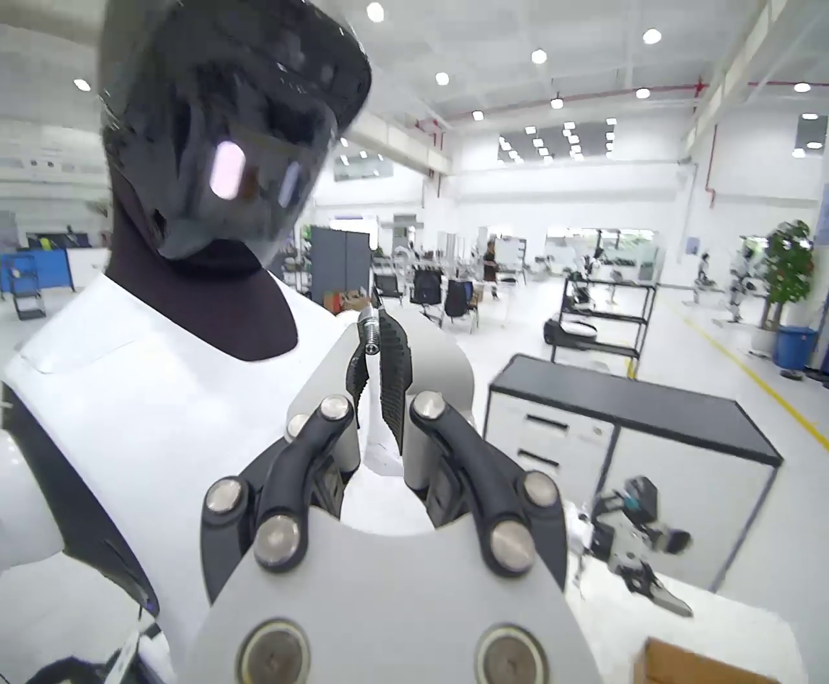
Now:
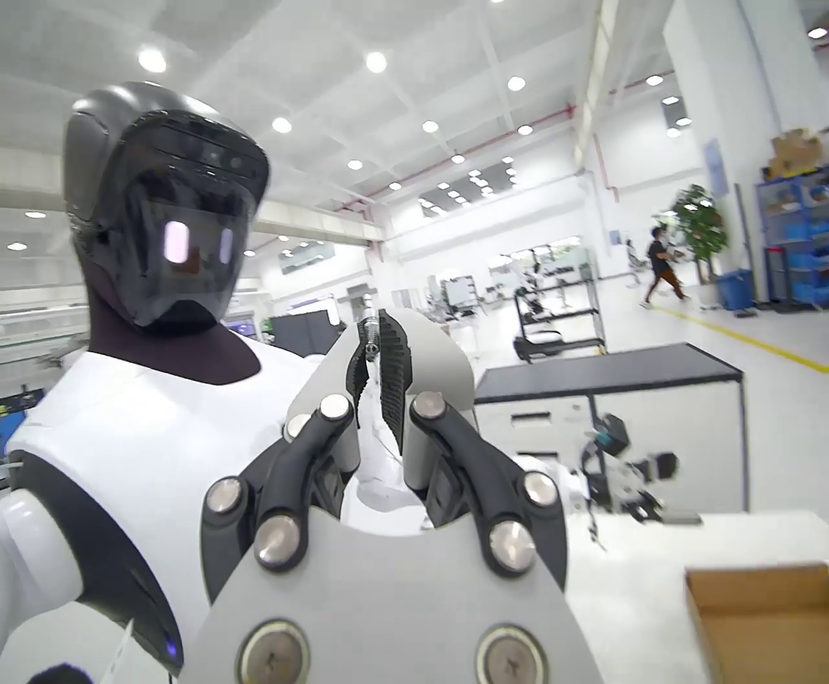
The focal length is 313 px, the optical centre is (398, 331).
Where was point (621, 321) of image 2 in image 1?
[663, 338]
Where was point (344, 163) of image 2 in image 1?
[431, 74]
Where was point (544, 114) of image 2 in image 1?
[670, 82]
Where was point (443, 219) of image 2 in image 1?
[517, 167]
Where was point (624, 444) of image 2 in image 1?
[651, 518]
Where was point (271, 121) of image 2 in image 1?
[366, 5]
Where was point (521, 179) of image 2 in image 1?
[617, 148]
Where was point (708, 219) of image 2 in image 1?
[798, 264]
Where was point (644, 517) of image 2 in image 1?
[636, 588]
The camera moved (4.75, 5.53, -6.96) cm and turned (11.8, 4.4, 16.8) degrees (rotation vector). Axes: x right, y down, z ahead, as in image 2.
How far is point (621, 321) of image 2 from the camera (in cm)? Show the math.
In image 1: (663, 338)
Lens distortion: too large to triangulate
Depth ~ 452.6 cm
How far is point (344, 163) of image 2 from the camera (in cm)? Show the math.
In image 1: (431, 74)
Lens distortion: too large to triangulate
Depth ~ 568.3 cm
